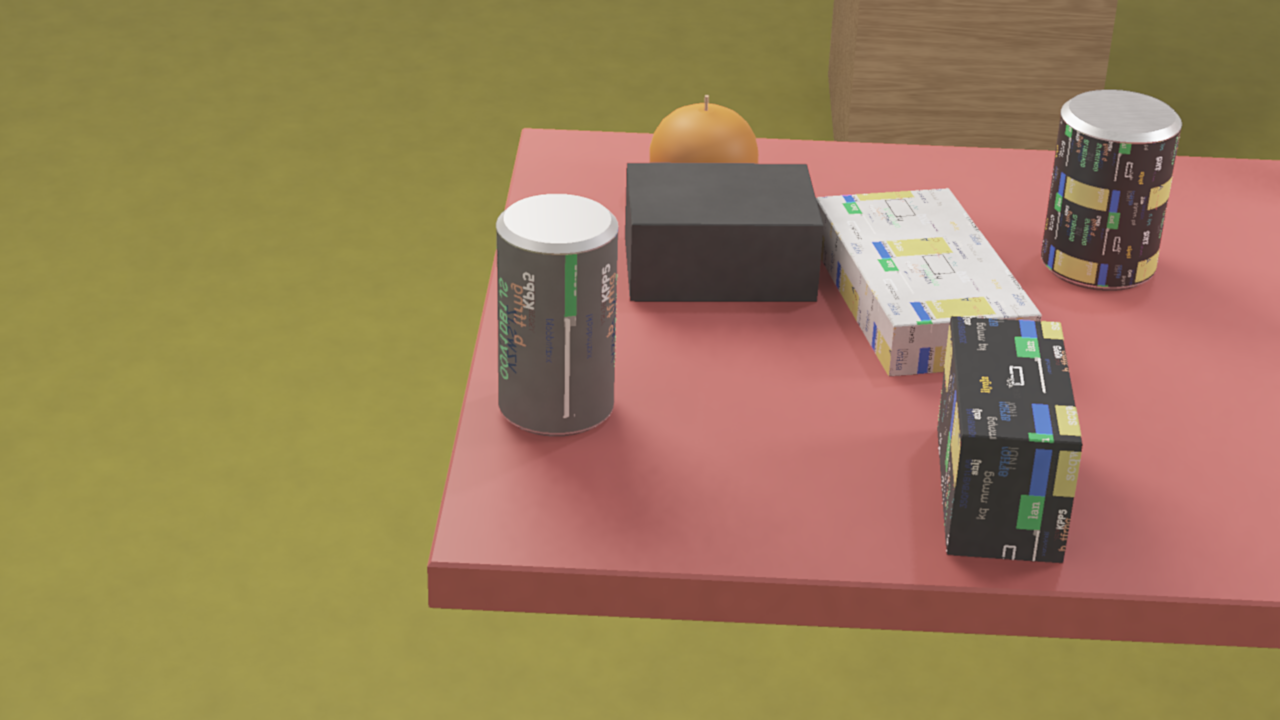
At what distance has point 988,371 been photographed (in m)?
1.085

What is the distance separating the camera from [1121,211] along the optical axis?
1.286 meters

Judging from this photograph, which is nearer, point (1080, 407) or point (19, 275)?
point (1080, 407)

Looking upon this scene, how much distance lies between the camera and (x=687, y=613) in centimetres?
106.2

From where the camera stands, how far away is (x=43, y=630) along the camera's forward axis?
213.7 centimetres

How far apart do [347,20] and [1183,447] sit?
2.639 m

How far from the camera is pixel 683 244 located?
4.170 ft

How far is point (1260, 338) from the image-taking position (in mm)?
1273

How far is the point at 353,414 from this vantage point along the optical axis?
2.508 m

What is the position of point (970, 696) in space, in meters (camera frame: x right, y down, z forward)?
(0.333, 0.339, 2.087)

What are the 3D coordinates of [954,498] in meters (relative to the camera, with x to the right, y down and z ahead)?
(0.160, 0.070, 1.051)

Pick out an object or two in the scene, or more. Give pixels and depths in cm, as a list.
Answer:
- box (914,273): 125.9 cm

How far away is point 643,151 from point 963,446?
51.0cm

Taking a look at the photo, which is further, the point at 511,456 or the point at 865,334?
the point at 865,334

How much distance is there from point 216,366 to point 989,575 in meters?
1.697

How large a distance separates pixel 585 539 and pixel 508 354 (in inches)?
4.89

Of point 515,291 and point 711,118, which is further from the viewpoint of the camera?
point 711,118

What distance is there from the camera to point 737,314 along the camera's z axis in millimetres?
1281
